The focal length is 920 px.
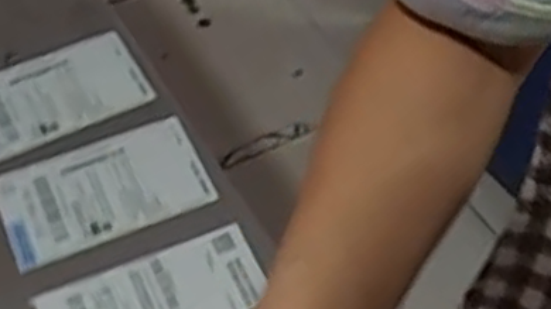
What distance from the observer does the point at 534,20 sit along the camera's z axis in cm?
36.3

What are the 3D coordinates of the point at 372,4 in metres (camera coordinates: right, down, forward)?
(0.199, -0.308, 1.901)

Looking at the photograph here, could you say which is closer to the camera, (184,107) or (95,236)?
(95,236)

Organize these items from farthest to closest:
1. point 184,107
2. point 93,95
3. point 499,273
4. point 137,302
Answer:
point 184,107
point 93,95
point 137,302
point 499,273

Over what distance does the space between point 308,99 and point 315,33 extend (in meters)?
0.149

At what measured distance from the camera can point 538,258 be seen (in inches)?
10.60

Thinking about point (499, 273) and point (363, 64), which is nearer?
point (499, 273)

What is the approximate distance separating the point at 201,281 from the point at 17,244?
0.387ft

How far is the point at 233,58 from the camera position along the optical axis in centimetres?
175.5

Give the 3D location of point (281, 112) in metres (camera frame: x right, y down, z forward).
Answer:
(0.012, -0.081, 1.762)

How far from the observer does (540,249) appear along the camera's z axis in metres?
0.267

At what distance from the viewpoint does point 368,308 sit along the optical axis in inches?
13.36

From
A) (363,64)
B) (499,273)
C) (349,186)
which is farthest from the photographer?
(363,64)

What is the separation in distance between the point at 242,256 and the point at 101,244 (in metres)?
0.089

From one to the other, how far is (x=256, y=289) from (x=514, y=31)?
0.842 ft

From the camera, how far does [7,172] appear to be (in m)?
0.607

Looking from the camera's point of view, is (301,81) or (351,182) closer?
(351,182)

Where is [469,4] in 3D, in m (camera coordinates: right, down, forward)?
(0.076, -0.059, 0.363)

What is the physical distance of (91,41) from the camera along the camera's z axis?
66.7 cm

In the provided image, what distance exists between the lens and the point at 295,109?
1762mm

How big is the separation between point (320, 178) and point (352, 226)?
2.6 cm

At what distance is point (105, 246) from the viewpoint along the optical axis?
57.4 cm
